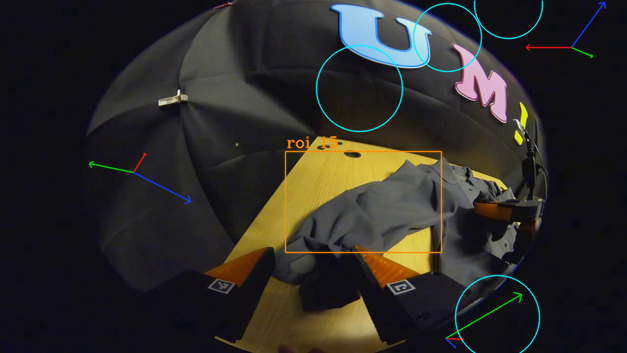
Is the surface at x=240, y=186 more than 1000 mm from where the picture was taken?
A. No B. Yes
A. No
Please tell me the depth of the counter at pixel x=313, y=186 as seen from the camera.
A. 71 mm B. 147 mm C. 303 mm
C. 303 mm
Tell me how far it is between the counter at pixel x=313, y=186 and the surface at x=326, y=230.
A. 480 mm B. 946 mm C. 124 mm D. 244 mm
C. 124 mm
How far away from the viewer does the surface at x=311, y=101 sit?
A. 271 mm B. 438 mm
B. 438 mm
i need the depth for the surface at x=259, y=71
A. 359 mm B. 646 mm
A. 359 mm
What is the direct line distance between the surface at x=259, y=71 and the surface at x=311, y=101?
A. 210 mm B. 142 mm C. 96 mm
A. 210 mm
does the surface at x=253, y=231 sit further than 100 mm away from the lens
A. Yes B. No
A. Yes
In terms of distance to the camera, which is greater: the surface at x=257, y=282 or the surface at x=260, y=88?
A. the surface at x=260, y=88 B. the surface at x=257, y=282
A. the surface at x=260, y=88
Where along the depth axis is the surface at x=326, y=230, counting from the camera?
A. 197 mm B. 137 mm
A. 197 mm
